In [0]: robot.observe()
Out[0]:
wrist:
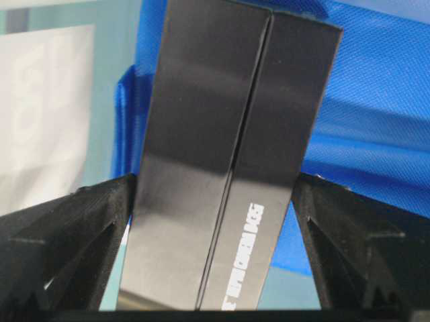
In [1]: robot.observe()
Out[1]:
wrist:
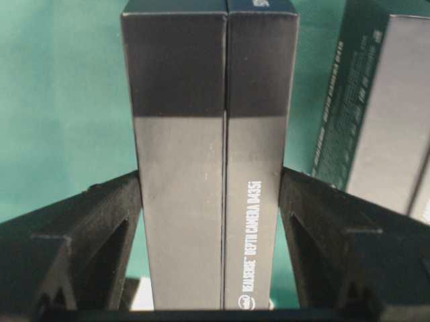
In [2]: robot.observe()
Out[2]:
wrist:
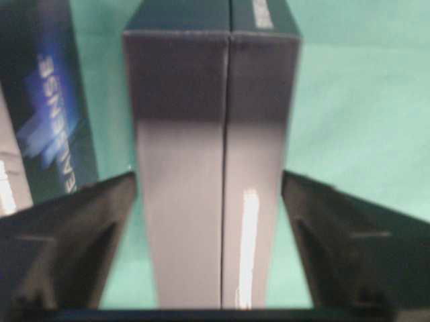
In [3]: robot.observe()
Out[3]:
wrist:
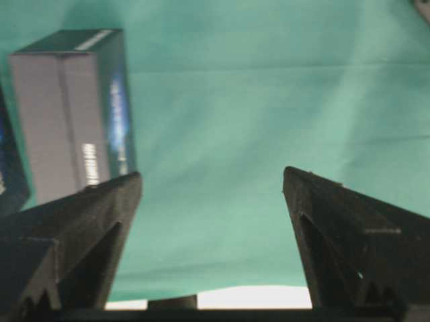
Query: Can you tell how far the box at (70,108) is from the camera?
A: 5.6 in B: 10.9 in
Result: B
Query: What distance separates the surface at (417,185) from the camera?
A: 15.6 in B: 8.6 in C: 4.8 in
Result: A
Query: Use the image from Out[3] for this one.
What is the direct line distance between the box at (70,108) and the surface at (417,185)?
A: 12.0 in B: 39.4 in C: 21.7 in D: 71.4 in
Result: A
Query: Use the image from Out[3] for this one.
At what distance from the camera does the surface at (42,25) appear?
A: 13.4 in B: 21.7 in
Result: A
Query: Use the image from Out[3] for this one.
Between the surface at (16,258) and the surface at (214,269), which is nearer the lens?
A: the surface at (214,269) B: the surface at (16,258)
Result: B
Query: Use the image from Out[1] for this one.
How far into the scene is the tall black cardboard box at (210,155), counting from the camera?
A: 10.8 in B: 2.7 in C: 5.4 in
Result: C
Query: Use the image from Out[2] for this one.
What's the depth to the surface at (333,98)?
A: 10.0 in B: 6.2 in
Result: A
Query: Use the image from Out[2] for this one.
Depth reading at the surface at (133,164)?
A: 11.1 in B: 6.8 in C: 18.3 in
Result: A
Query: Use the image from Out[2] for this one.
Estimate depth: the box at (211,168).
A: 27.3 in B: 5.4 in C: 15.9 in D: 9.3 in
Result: B
